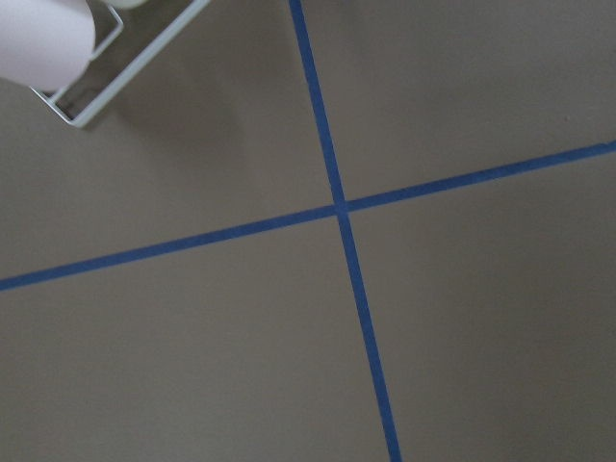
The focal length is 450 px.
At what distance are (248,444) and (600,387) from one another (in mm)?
310

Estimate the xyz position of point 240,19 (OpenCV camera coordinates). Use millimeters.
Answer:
(-59, -184, 384)

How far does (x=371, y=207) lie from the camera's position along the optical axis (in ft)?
1.267

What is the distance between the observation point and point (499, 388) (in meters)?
0.389

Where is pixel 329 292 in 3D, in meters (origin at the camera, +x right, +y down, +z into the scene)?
(0.018, 0.051, 0.387)

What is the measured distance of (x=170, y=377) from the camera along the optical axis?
38.9 centimetres

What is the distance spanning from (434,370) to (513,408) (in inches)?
3.03

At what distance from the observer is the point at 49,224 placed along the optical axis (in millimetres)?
387

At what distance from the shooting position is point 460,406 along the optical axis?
38.9cm

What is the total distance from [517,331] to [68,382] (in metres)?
0.392

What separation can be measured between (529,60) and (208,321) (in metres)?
0.357

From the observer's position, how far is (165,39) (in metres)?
0.382

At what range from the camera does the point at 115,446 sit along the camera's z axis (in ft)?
1.277

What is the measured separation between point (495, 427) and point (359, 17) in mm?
374

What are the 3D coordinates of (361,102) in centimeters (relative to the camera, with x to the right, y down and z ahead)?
(4.5, -11.3, 38.5)

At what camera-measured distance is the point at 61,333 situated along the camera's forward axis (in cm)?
38.8

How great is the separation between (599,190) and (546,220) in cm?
5.3

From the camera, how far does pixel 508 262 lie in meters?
0.387
